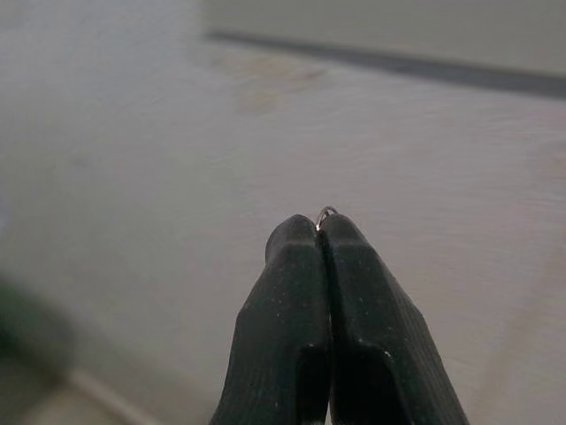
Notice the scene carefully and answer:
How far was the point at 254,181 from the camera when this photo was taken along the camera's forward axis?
300 mm

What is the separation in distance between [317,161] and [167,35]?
5.89 inches

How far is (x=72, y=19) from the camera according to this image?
31.3 centimetres

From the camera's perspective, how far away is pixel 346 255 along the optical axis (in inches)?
2.88

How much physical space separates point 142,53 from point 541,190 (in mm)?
300

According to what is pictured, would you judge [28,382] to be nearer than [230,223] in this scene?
No

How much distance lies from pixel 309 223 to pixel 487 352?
249 millimetres

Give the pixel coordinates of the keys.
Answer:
(325, 212)

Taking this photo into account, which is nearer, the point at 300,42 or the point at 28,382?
the point at 300,42

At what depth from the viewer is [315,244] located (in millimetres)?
78

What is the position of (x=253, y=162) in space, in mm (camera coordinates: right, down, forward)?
(-24, -37, 291)

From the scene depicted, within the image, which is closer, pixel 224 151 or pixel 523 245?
pixel 523 245

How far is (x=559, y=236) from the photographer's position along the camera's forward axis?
209 millimetres

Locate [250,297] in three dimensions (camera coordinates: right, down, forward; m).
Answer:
(-0.006, 0.017, 0.068)

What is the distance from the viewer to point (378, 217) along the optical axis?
0.26 metres

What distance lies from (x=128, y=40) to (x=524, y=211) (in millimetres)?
315

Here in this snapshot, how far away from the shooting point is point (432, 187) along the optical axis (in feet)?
0.76

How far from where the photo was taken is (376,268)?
71 millimetres
